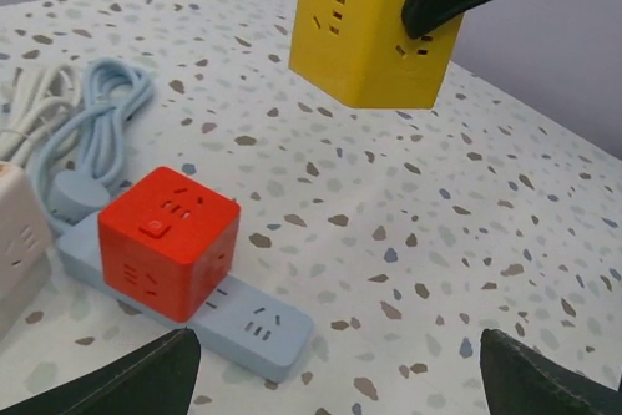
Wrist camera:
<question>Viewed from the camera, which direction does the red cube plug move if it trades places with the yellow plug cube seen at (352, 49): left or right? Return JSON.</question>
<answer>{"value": "right"}</answer>
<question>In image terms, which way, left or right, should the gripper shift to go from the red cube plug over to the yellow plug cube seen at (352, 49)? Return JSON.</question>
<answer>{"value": "right"}</answer>
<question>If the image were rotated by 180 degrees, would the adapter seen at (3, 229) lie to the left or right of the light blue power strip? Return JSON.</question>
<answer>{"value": "right"}</answer>
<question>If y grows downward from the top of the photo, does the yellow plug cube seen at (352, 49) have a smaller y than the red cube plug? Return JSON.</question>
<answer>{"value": "yes"}</answer>
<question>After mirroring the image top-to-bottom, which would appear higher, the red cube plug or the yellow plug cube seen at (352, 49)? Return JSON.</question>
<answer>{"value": "the red cube plug"}</answer>
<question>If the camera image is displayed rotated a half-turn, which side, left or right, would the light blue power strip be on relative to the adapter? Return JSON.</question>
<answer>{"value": "left"}</answer>
